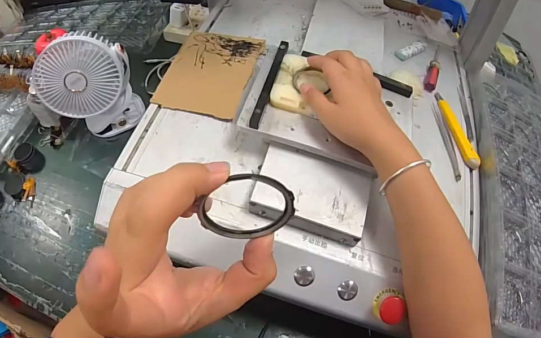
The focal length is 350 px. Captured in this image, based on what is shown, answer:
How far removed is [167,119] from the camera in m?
0.42

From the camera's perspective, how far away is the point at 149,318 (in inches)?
4.87

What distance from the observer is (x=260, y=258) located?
0.588 ft

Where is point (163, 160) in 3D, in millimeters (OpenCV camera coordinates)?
(-123, -11, 390)

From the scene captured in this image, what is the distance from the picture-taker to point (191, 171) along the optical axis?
0.456 ft

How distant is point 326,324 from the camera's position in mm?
452

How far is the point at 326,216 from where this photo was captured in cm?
34.9

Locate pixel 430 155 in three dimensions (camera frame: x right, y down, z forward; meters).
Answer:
(0.219, -0.026, 0.438)

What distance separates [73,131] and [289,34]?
1.365ft

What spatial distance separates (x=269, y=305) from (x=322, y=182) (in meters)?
0.19

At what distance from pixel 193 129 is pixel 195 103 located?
4.1 centimetres

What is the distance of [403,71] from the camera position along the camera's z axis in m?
0.52

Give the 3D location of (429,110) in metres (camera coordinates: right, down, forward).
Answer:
(0.241, -0.093, 0.479)

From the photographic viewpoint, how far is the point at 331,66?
1.208ft

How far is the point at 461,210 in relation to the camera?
40.0 cm
